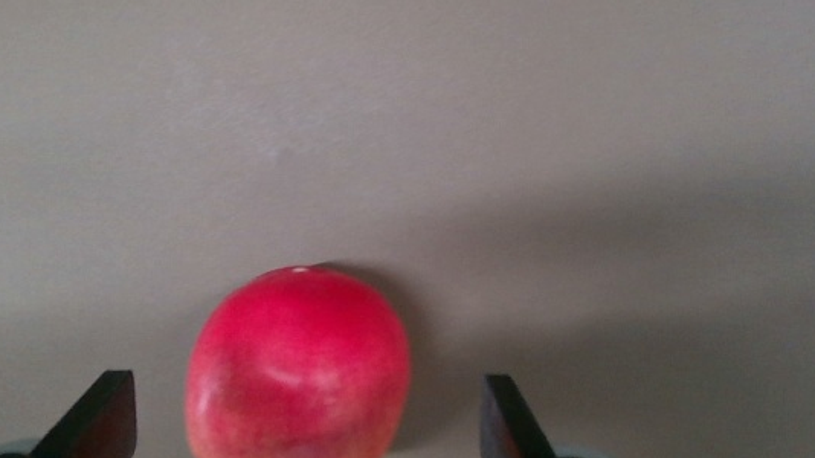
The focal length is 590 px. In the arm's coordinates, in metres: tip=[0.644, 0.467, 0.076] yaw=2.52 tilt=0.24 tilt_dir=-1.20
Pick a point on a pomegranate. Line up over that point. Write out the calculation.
Pomegranate: at (298, 365)
Spot straight below the gripper: (318, 380)
Gap right in the picture ≈ -0.005 m
Gap up in the picture ≈ 0.004 m
Picture right, in the arm's axes = (cos(yaw), sin(yaw)) = (cos(2.52), sin(2.52)) = (-0.813, 0.582)
Picture up, in the arm's axes = (-sin(yaw), cos(yaw)) = (-0.582, -0.813)
Move = gap right · picture right + gap up · picture up = -0.005 · (-0.813, 0.582) + 0.004 · (-0.582, -0.813) = (0.002, -0.006) m
New position = tip + move = (0.644, 0.467) + (0.002, -0.006) = (0.646, 0.461) m
Distance to move = √(0.002² + (-0.006)²) = 0.006 m
Lined up to begin with (within 0.02 m)? 0.006 < 0.02, so yes
